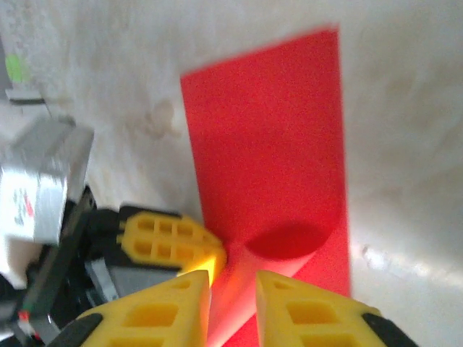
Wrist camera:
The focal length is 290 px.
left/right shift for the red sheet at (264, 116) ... 1.6 cm right
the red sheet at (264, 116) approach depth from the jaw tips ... 6.9 cm
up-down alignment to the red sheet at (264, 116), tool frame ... 3.9 cm up
